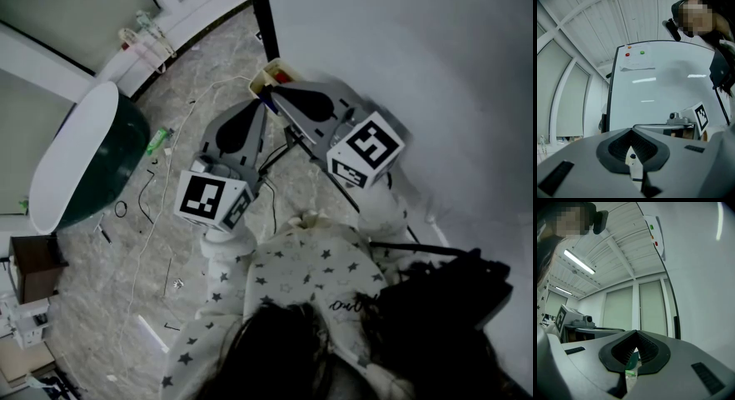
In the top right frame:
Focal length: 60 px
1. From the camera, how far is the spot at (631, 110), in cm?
Roughly 25.8 cm from the viewpoint.
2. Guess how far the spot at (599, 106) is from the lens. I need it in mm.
It's 1916 mm away.
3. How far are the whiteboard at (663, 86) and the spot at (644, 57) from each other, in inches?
They're about 8.6 in apart.
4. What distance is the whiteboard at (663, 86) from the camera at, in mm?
263 mm, roughly.
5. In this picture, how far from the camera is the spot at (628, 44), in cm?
The spot at (628, 44) sits about 41.9 cm away.
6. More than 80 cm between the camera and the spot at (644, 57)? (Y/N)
N
